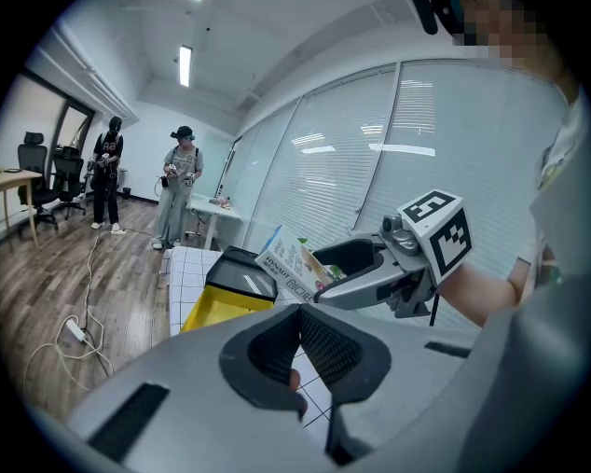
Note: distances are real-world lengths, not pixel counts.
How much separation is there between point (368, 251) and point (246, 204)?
1.72m

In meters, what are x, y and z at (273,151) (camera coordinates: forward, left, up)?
(1.441, 0.249, 0.960)

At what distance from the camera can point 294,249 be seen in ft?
0.58

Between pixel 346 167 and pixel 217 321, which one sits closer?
pixel 217 321

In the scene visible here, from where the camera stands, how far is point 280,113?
1.60 meters

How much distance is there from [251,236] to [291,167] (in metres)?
0.81

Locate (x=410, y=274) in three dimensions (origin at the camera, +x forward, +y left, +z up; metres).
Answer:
(0.116, -0.116, -0.039)

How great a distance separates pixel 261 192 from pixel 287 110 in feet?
3.88

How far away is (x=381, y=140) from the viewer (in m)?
0.58

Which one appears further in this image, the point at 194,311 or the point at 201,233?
the point at 201,233

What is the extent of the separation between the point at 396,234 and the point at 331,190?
2.330 feet

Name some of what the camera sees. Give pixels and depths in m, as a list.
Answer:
- yellow container (225, 303): 0.360 m
- pack (294, 268): 0.146 m

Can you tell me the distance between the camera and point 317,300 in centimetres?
12.4

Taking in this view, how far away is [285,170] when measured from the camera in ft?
3.91

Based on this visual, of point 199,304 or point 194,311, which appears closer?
point 194,311

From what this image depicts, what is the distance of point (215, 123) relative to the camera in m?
2.89

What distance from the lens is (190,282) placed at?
36.9 cm

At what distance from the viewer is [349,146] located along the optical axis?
2.421 feet
